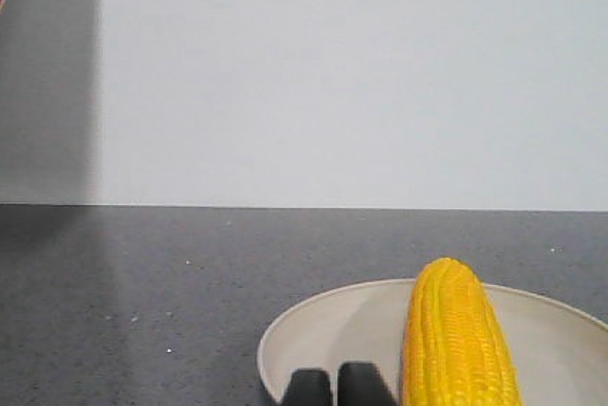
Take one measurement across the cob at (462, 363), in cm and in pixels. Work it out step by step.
Real size ≈ 5.7 cm
Opposite edges: (401, 376), (509, 354)
Size in pixels = √((509 − 401)² + (376 − 354)²) = 110 px
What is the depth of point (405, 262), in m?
0.573
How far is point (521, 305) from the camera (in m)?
0.450
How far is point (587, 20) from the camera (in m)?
0.642
